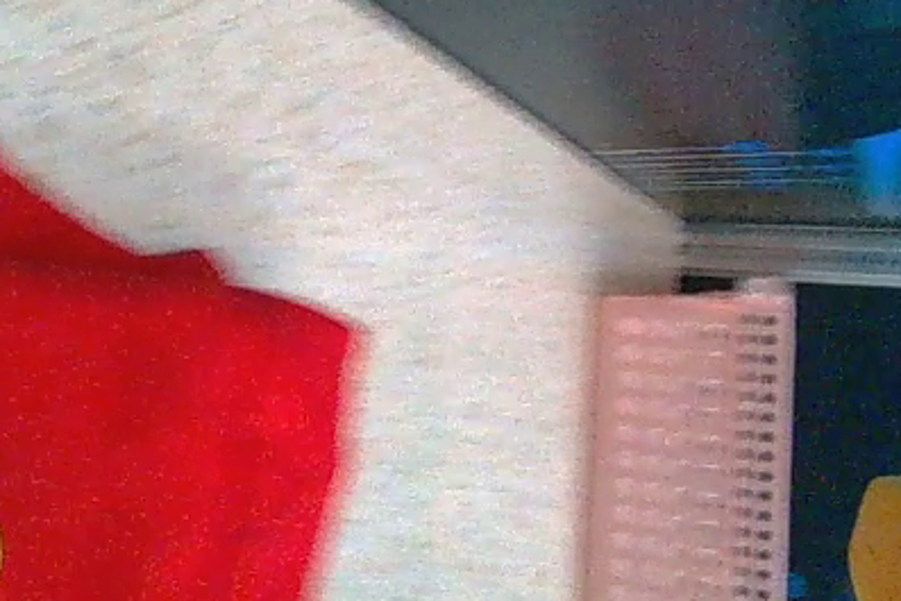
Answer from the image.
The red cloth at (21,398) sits 147 mm from the camera.
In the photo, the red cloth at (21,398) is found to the left of the gripper.
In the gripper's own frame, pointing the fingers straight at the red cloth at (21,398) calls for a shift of 67 mm to the left and 25 mm down.
